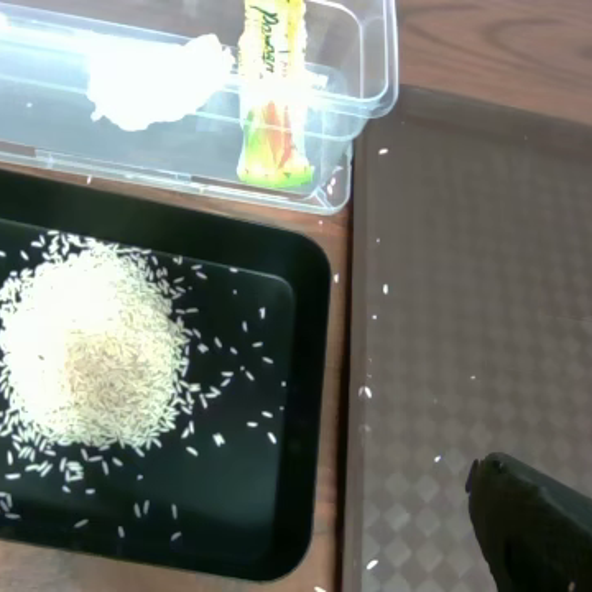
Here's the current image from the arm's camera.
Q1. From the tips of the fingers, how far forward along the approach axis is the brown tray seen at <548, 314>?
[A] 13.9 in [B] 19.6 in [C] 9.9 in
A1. C

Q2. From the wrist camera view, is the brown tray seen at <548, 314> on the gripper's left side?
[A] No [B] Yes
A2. A

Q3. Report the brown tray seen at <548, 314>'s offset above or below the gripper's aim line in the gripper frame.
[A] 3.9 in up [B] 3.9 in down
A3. B

